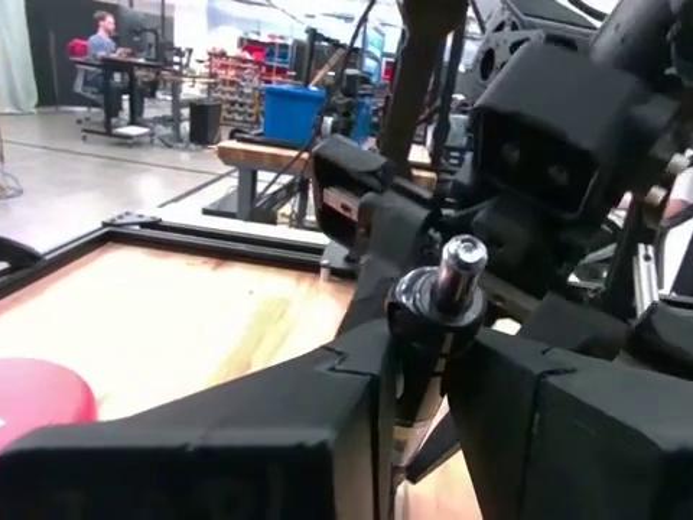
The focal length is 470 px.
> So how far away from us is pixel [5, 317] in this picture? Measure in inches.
About 19.0in.
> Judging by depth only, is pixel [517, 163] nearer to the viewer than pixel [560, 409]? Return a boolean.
False
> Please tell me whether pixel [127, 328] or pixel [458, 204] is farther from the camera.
Pixel [127, 328].
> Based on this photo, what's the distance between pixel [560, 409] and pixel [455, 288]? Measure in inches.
About 1.2in.
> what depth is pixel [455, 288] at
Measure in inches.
About 3.3in.
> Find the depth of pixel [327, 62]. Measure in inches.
About 114.7in.
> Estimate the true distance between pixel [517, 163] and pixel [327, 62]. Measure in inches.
About 117.7in.
